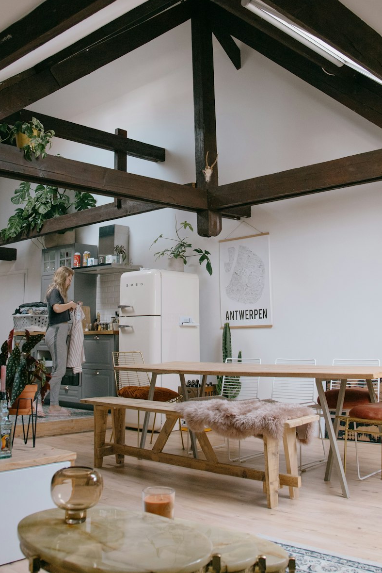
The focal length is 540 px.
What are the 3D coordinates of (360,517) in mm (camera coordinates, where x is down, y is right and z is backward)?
(1295, 951, -2986)

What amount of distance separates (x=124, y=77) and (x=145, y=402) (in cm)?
563

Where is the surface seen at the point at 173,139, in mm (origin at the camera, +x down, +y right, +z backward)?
(-2112, -255, -7740)

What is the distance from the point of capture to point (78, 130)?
6.53 metres

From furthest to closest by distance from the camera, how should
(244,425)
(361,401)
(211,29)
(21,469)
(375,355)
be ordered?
1. (211,29)
2. (375,355)
3. (361,401)
4. (244,425)
5. (21,469)

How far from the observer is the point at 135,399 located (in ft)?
15.5

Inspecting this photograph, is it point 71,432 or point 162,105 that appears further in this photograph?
point 162,105

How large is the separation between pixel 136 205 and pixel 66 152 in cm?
331

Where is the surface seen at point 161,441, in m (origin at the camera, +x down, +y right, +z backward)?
(1.20, -0.23, -4.12)

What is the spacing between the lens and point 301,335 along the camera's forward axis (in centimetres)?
617

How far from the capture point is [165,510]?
5.26ft

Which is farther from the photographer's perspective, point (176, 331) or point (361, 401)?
point (176, 331)

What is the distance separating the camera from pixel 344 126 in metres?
5.83

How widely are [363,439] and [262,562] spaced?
448 centimetres

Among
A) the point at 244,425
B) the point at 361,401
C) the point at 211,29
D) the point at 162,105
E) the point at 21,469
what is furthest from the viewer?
the point at 162,105

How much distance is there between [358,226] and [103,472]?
3.59 metres

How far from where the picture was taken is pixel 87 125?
9071mm

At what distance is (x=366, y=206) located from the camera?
5688 mm

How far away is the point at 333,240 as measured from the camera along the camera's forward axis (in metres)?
5.93

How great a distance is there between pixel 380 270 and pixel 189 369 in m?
2.53

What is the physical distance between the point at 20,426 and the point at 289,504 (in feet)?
8.71

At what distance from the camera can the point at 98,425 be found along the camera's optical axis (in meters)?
4.39

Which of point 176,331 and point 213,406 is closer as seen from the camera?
point 213,406
